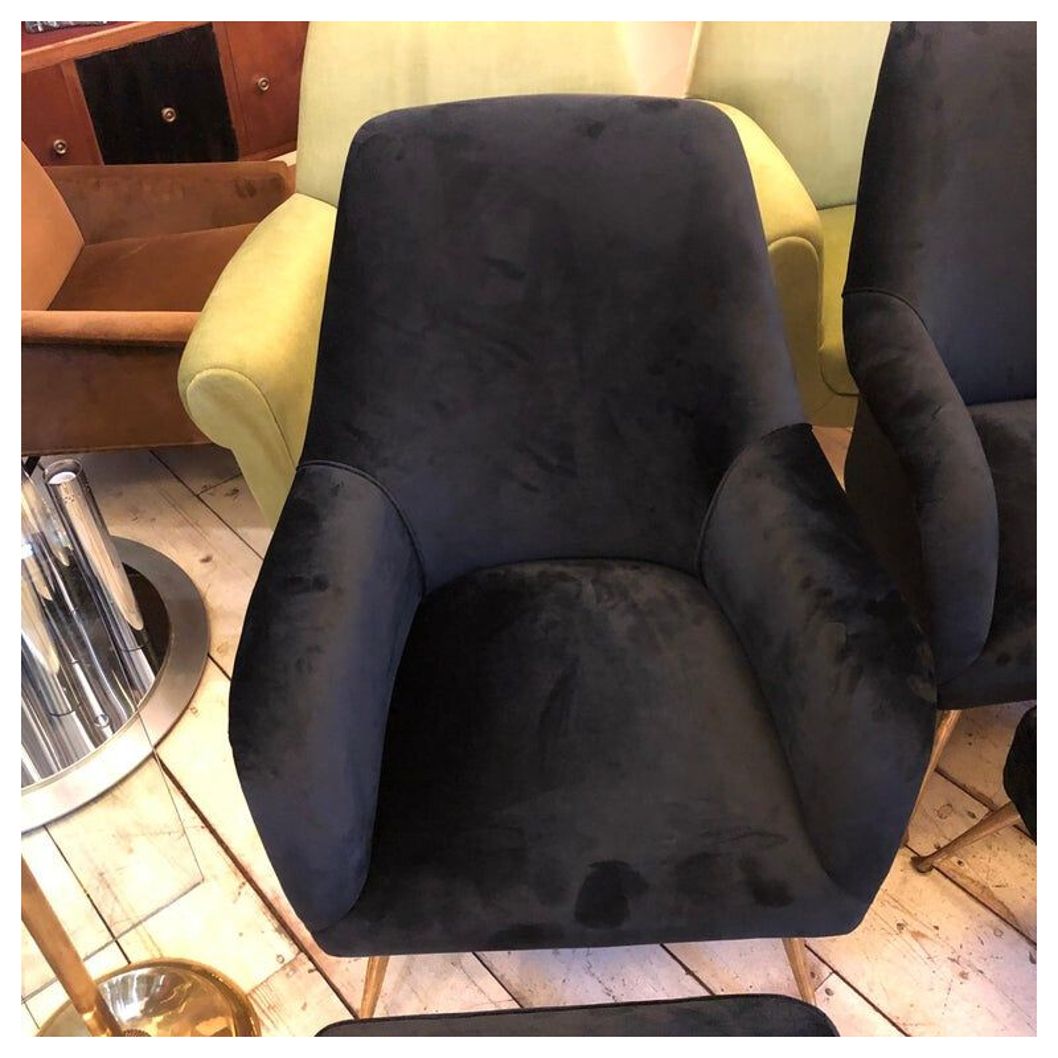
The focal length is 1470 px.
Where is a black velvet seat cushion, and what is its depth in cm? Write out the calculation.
Pixel: (582, 775)
Edges: (384, 755), (796, 799)
Apparent size = √((796 - 384)² + (799 - 755)²) = 414 px
Actual size ≈ 42.0 cm
Depth = focal length · actual size / apparent size = 1470 · 42.0 / 414 = 149.1 cm
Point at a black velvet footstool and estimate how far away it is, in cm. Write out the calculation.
Pixel: (620, 1020)
Edges: (323, 1032), (823, 1016)
Apparent size = √((823 - 323)² + (1032 - 1016)²) = 500 px
Actual size ≈ 46.4 cm
Depth = focal length · actual size / apparent size = 1470 · 46.4 / 500 = 136.4 cm
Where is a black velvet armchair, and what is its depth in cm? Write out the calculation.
Pixel: (568, 566)
Edges: (528, 103), (601, 943)
Apparent size = √((601 - 528)² + (943 - 103)²) = 843 px
Actual size ≈ 91.2 cm
Depth = focal length · actual size / apparent size = 1470 · 91.2 / 843 = 159.0 cm
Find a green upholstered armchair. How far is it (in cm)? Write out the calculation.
Pixel: (296, 240)
Edges: (180, 372), (688, 39)
Apparent size = √((688 - 180)² + (372 - 39)²) = 607 px
Actual size ≈ 85.7 cm
Depth = focal length · actual size / apparent size = 1470 · 85.7 / 607 = 207.5 cm
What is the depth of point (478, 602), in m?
1.670
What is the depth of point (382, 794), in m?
1.496
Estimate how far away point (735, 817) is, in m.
1.461
